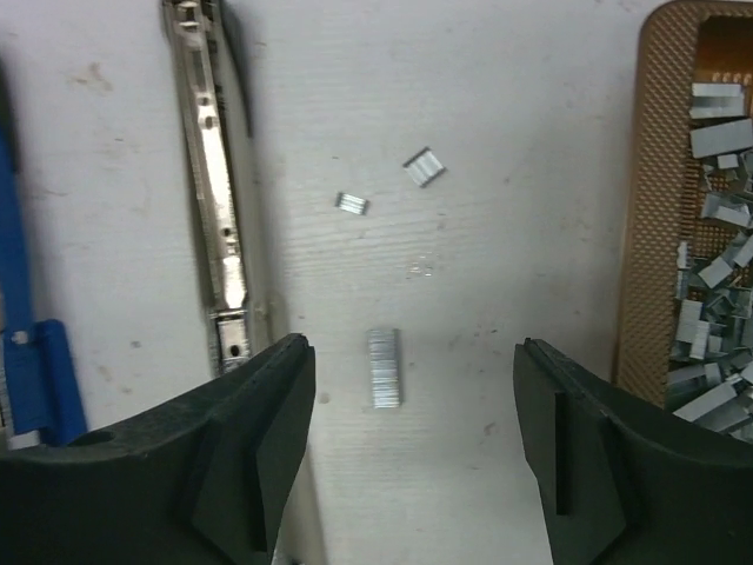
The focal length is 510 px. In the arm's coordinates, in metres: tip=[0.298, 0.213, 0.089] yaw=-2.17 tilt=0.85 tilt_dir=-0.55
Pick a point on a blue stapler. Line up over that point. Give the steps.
Blue stapler: pixel (22, 393)
Spot straight below the gripper: (425, 317)
Error right in the image ≈ -0.175 m
Error up in the image ≈ -0.033 m
Image right, in the arm's axes = (cos(yaw), sin(yaw)) = (cos(-2.17), sin(-2.17)) = (-0.564, -0.826)
Image up, in the arm's axes = (-sin(yaw), cos(yaw)) = (0.826, -0.564)
Move = error right × image right + error up × image up = -0.175 × (-0.564, -0.826) + (-0.033) × (0.826, -0.564) = (0.071, 0.163) m
New position = tip + move = (0.298, 0.213) + (0.071, 0.163) = (0.369, 0.376) m
Length of the move = √(0.071² + 0.163²) = 0.178 m
Lined up already (within 0.02 m)? 0.178 ≥ 0.02, so no
